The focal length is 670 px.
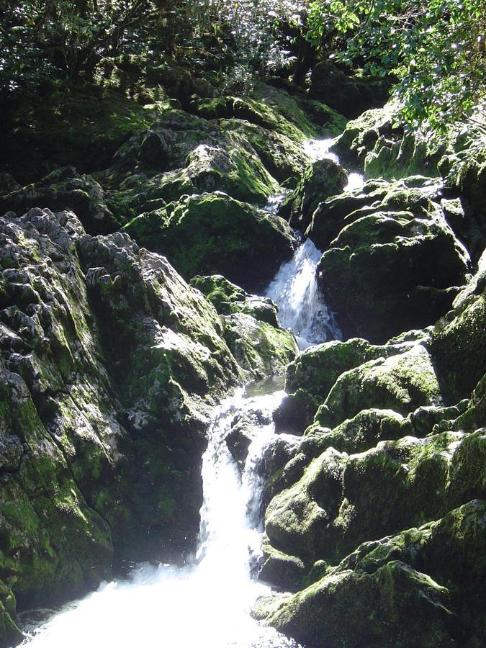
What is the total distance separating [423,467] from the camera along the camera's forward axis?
9.09 metres

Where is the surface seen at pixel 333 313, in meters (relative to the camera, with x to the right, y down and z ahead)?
(2.61, -0.30, 19.31)

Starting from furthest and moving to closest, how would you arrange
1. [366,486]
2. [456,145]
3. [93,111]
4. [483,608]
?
[93,111] → [456,145] → [366,486] → [483,608]

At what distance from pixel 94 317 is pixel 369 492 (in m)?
7.35

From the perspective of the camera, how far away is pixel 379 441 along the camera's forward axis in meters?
10.5

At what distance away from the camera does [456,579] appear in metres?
8.00

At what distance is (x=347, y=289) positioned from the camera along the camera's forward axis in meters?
18.0

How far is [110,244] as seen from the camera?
15484 mm

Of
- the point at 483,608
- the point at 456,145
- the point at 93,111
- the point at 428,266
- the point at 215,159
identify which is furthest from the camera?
the point at 93,111

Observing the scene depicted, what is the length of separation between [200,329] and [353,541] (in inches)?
299

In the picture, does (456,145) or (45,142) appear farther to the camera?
(45,142)

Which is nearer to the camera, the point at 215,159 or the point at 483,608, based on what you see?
the point at 483,608

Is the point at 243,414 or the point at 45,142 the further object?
the point at 45,142

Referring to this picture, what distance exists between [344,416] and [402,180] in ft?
37.0

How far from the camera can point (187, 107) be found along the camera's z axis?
35562mm

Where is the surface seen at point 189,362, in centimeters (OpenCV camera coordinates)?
(-119, 86, 1480)

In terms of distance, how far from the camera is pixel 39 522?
35.0 feet

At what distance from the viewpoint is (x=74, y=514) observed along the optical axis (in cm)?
1121

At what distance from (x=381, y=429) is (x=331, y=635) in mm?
3152

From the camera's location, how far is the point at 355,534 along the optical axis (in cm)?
983

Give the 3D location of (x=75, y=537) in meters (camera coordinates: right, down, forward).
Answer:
(-2.78, 3.56, 11.09)

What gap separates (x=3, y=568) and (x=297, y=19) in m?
31.3

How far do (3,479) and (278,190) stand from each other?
63.7 ft
